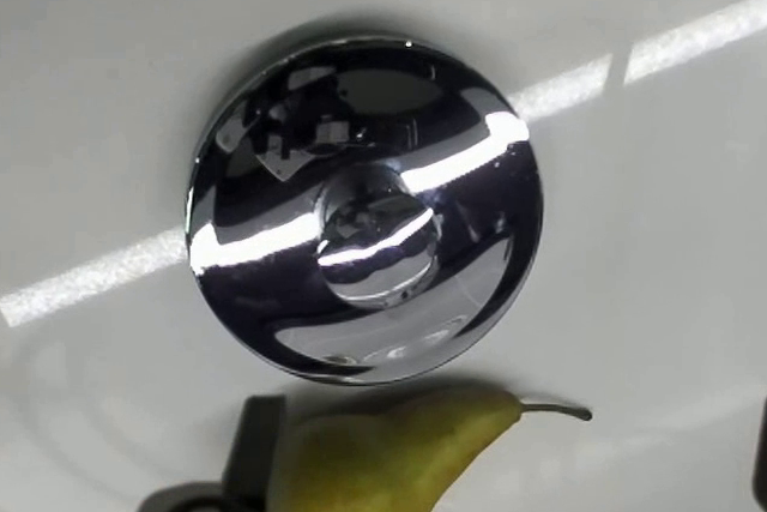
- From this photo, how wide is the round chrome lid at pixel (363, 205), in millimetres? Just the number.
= 125
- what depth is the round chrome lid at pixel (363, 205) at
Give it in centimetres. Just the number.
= 30.5
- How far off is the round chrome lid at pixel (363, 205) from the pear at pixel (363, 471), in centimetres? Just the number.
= 9.4
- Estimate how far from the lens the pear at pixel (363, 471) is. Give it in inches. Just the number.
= 12.3
